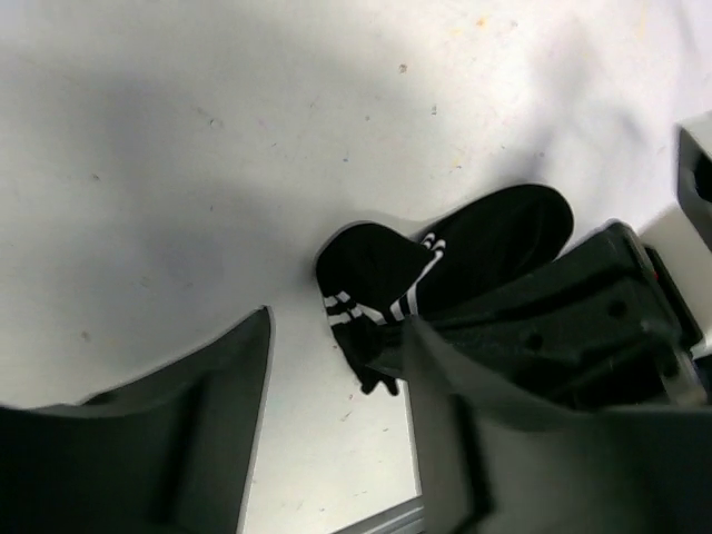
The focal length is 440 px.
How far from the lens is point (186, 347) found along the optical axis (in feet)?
0.525

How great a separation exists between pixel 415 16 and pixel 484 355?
0.136 metres

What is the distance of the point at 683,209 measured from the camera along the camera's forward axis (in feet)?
0.598

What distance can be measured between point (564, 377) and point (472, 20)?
0.151 meters

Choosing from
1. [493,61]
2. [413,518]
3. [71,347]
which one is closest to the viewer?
[71,347]

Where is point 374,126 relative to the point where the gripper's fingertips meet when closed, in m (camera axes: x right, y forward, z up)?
(0.014, 0.017, 0.073)

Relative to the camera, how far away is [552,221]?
0.884 ft

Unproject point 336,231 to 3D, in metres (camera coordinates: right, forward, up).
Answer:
(-0.007, 0.180, 0.016)

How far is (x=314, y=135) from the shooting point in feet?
0.501

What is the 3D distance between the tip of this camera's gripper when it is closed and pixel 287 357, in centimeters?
5.6

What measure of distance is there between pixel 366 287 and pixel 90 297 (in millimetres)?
107

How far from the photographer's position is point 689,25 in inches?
11.25

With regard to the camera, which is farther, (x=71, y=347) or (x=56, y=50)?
(x=71, y=347)

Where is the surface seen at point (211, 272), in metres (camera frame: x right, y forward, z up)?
(-0.050, 0.153, -0.001)

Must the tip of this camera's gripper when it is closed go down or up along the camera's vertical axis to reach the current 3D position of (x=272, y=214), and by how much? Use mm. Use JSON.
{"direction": "up", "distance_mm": 38}

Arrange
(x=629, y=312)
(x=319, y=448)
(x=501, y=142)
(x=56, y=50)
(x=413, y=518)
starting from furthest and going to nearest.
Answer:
(x=413, y=518) > (x=319, y=448) > (x=501, y=142) > (x=629, y=312) > (x=56, y=50)

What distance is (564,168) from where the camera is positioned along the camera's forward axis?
26.9cm

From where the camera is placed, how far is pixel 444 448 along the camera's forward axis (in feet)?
0.248

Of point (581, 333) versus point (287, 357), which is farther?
point (287, 357)

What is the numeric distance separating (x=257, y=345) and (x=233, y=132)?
0.216ft

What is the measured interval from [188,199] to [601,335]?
152mm

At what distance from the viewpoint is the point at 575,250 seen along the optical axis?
0.185 metres

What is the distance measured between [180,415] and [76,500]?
0.021 metres

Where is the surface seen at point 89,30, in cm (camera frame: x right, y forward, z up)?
(-6.3, 10.3, 5.7)

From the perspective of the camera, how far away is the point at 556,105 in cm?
23.5

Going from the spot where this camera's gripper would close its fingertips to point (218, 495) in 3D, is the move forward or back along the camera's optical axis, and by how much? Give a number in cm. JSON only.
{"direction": "back", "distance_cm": 5.9}
